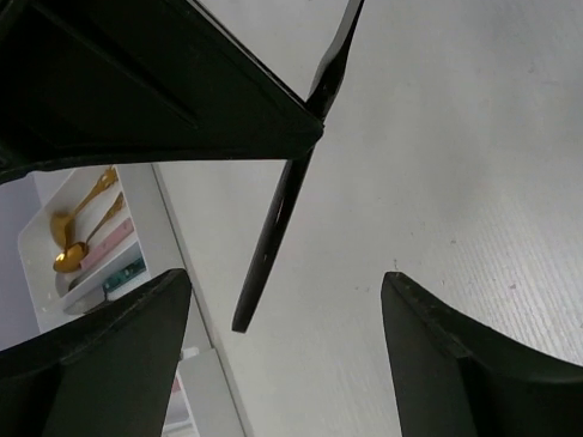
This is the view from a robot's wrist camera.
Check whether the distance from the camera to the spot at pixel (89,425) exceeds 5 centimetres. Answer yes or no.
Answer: Yes.
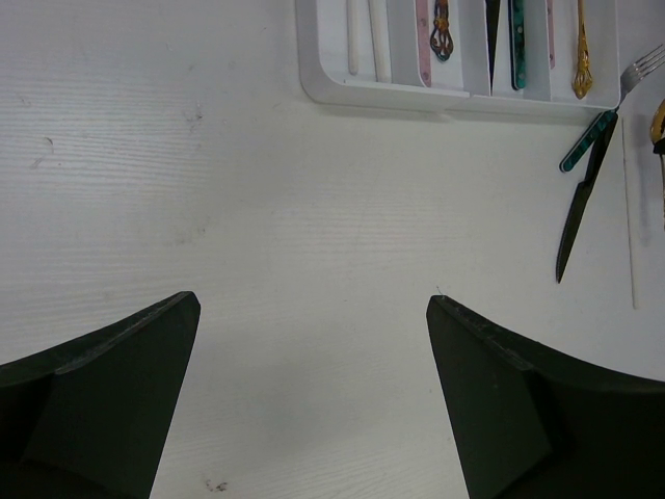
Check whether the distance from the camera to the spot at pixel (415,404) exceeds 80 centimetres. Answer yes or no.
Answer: No.
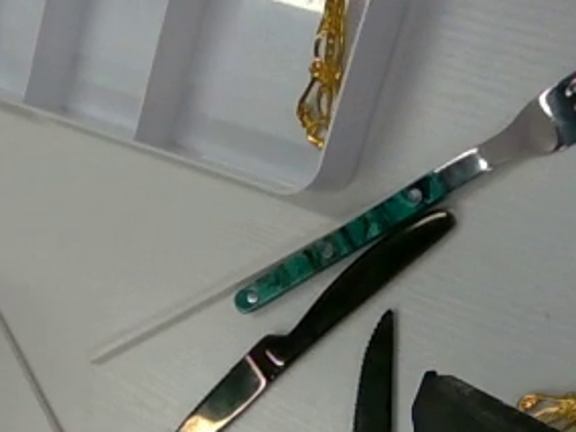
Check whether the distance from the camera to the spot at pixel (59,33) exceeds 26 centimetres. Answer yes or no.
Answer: Yes.
